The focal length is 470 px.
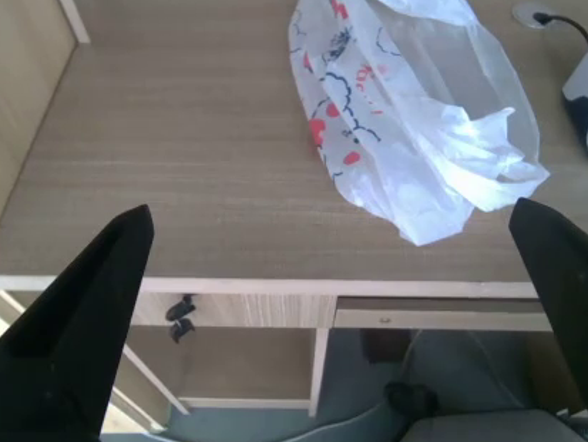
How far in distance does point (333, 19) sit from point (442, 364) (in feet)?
2.623

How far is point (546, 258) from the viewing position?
0.368 feet

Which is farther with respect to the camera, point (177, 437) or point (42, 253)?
point (177, 437)

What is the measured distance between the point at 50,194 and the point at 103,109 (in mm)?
119

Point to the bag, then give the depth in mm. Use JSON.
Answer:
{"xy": [407, 101], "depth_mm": 356}

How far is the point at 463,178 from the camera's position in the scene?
1.126 ft

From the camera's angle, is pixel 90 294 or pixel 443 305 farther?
pixel 443 305

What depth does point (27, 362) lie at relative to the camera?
3.05 inches

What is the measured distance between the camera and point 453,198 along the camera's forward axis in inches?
14.94

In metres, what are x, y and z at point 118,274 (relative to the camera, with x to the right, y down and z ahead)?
(-0.039, 0.012, 0.105)

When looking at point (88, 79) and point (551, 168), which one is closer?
point (551, 168)

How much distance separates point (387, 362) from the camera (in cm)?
104.3

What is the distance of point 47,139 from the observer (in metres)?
0.485

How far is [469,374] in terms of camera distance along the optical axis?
3.380 feet

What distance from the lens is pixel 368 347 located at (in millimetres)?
1065

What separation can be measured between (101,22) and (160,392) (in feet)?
2.125

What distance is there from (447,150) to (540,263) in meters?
0.225

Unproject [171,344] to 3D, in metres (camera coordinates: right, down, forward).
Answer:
(-0.228, 0.229, 0.863)
